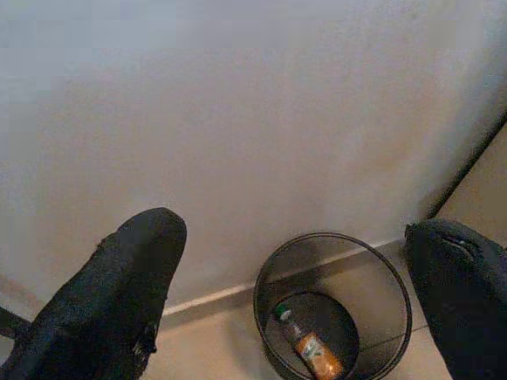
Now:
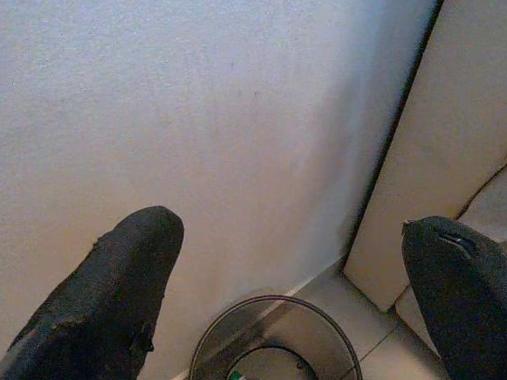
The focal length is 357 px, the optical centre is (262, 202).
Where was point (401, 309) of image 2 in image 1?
hidden
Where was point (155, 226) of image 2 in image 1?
on the gripper
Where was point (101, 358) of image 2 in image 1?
on the gripper
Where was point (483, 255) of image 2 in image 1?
on the gripper
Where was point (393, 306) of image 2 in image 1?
hidden
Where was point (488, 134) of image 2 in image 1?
out of view
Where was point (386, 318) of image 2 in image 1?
hidden
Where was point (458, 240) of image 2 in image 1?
on the gripper
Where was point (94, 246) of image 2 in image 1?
on the gripper
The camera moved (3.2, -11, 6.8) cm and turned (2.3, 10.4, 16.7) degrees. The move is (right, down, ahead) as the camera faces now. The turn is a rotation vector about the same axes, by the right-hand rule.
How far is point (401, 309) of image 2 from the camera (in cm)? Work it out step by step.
Same point in image 1: hidden, so can't triangulate
Depth: about 75.9 cm
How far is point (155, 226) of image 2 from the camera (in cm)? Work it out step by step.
Same point in image 1: it moves with the camera, so can't triangulate
Depth: about 8.5 cm
